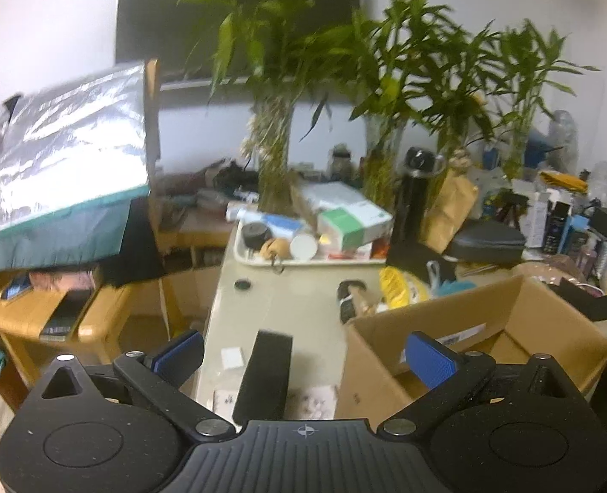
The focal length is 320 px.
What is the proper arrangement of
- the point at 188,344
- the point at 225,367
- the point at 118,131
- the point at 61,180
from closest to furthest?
the point at 188,344
the point at 225,367
the point at 61,180
the point at 118,131

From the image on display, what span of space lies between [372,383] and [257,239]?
46.5 centimetres

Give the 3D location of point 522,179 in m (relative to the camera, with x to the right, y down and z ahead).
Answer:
(0.659, -0.211, 0.765)

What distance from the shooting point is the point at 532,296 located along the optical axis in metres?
0.303

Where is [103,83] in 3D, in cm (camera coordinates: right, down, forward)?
(-50.6, -42.0, 60.1)

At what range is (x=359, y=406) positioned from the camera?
22.7cm

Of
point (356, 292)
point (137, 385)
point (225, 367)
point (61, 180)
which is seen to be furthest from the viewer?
point (61, 180)

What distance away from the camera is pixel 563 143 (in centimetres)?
102.3

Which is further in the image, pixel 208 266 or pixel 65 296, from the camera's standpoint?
pixel 208 266

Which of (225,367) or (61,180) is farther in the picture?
(61,180)

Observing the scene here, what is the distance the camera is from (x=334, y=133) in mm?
1170

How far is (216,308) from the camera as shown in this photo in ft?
1.637

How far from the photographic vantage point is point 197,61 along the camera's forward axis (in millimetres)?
939

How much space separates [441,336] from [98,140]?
0.728 metres

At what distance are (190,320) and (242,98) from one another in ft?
2.791

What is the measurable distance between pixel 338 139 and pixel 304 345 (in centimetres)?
93.9

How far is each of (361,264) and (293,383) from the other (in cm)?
32.2

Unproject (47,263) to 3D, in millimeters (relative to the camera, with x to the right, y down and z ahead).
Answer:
(-510, 27, 473)

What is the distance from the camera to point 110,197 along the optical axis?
53.1 cm

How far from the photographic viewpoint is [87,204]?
0.516 m

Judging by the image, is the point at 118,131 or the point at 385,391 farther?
the point at 118,131

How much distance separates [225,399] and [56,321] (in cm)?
37.5

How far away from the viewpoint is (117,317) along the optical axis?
1.658 feet
